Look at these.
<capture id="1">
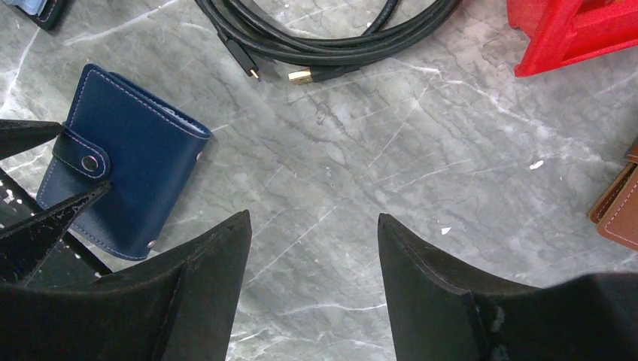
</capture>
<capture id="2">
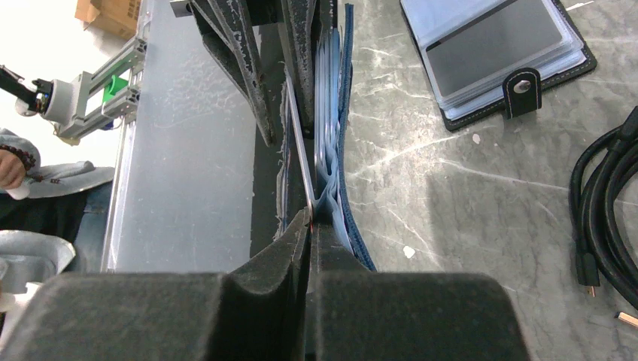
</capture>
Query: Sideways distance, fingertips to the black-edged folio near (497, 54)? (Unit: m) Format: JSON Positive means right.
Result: {"right_m": 0.135}
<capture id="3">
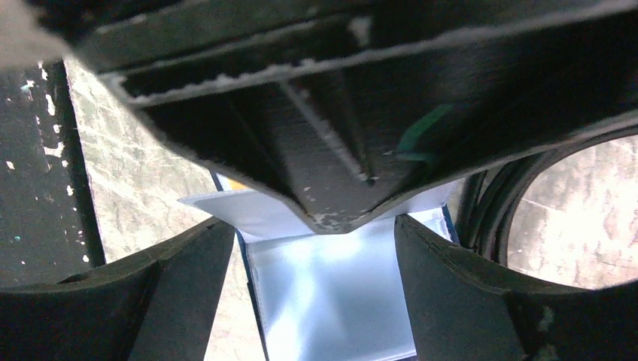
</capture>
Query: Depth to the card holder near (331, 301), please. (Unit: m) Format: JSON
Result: {"answer_m": 0.159}
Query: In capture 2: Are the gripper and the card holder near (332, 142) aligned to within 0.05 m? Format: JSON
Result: {"answer": true}
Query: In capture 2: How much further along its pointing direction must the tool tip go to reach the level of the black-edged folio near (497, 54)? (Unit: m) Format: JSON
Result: {"answer_m": 0.149}
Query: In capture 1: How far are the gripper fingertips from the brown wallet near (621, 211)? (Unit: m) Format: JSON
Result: {"answer_m": 0.175}
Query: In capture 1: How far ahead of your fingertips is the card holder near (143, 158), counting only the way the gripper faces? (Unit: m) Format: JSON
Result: {"answer_m": 0.052}
